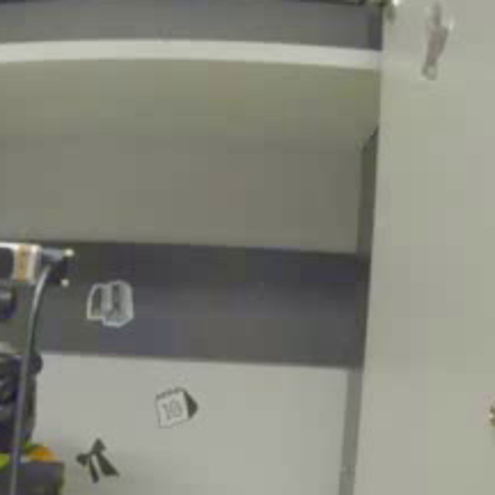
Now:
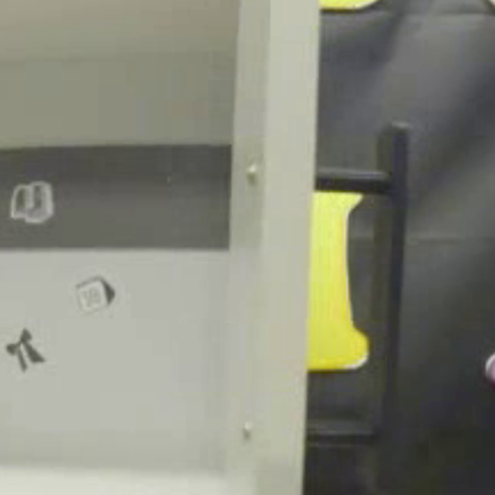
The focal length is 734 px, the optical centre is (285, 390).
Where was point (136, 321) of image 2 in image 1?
[219, 440]
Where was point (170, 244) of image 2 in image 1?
[257, 356]
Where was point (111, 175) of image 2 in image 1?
[196, 278]
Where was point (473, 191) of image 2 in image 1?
out of view
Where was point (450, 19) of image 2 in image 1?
out of view
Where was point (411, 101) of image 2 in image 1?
out of view
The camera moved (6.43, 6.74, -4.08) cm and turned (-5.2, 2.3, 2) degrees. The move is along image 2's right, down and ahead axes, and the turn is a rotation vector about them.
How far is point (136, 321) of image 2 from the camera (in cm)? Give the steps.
In image 1: (219, 440)
Lens distortion: too large to triangulate
Depth ~ 71.7 cm
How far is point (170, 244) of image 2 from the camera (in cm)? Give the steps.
In image 1: (257, 356)
Lens distortion: too large to triangulate
Depth ~ 70.0 cm
